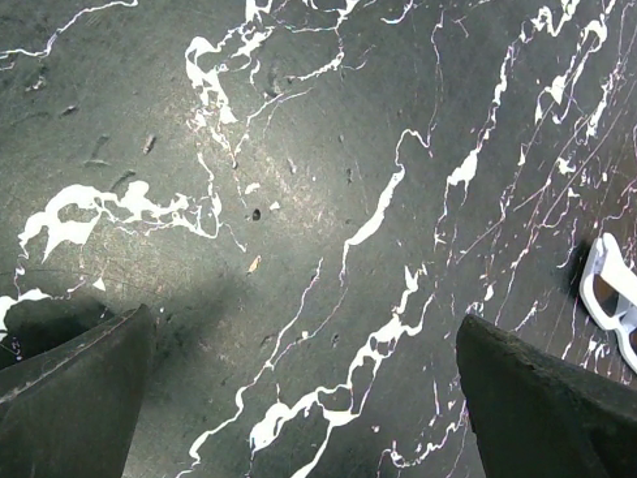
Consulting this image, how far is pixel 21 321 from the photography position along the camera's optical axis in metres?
0.15

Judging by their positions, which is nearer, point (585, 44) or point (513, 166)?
point (513, 166)

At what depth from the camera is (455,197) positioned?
26.5 cm

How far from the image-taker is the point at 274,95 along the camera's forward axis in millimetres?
201

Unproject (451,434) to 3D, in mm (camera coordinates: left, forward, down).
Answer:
(-68, 260, 101)

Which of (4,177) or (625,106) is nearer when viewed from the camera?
(4,177)

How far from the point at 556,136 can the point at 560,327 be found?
121 millimetres

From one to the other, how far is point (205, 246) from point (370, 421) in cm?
11.1

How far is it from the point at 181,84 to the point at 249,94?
2.7 centimetres

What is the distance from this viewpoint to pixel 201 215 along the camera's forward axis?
0.596ft

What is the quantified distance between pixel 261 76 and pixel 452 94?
11.3 centimetres

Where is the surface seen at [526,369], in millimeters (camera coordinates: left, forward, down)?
(-41, 100, 26)

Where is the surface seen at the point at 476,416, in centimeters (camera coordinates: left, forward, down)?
(-4.1, 13.0, 4.6)

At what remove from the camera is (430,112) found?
10.03 inches

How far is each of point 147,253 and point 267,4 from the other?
107 mm

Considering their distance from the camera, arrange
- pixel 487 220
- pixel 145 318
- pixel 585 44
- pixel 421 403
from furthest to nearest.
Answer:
1. pixel 585 44
2. pixel 487 220
3. pixel 421 403
4. pixel 145 318

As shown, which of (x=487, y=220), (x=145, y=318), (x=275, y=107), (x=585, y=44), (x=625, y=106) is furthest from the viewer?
(x=625, y=106)

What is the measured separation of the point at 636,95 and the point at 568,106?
104 mm

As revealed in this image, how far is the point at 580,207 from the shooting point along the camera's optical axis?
13.44 inches

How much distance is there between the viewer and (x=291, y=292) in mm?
203

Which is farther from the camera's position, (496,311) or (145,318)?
(496,311)

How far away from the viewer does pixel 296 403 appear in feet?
0.67

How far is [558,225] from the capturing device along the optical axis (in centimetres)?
32.4
